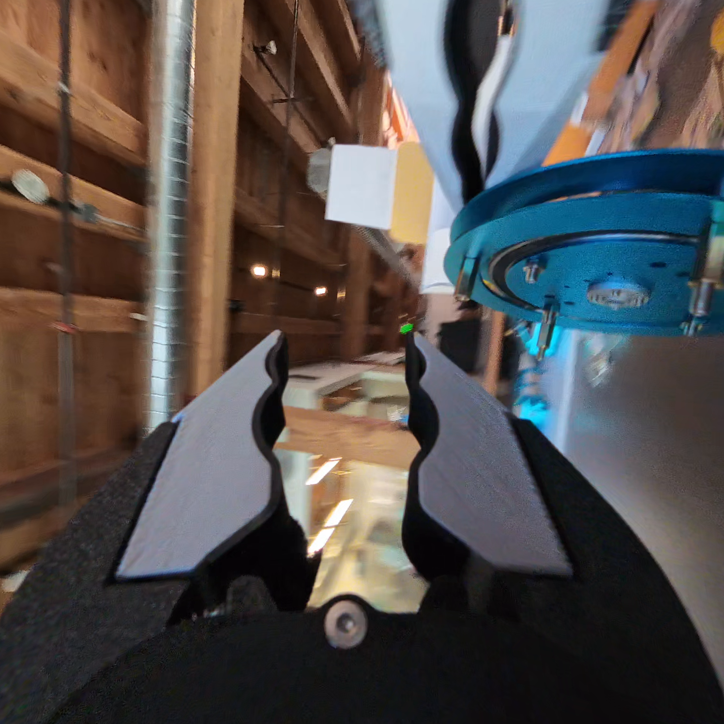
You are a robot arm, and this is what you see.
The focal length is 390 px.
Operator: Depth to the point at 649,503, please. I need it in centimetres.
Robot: 21.1 cm.
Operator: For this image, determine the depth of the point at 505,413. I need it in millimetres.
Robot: 96 mm.
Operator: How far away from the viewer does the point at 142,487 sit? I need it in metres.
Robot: 0.073 m.
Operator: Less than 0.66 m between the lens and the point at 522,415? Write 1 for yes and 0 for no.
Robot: 1
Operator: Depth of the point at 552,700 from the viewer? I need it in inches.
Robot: 1.8 in.
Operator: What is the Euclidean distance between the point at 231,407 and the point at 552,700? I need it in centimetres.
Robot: 7.8 cm.
